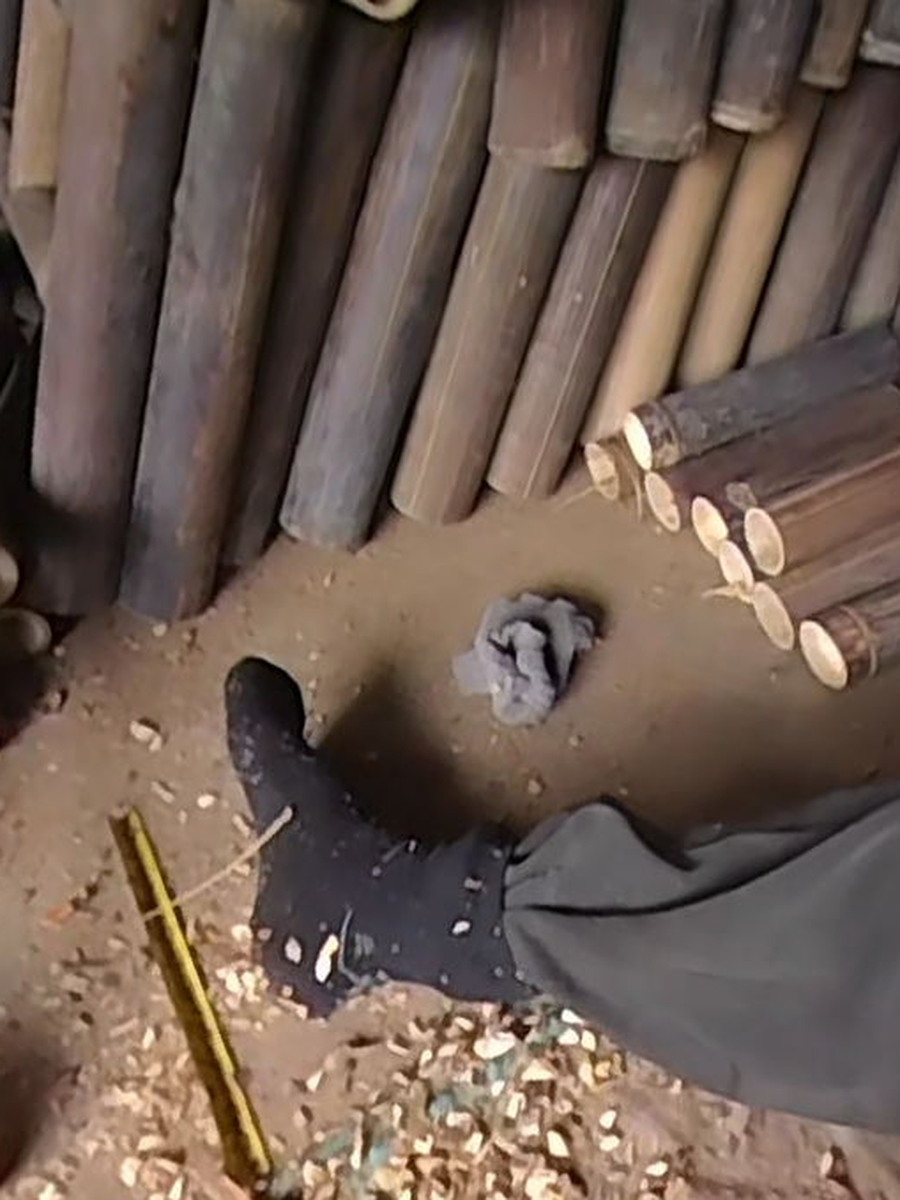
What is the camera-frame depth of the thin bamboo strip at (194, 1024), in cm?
74.0
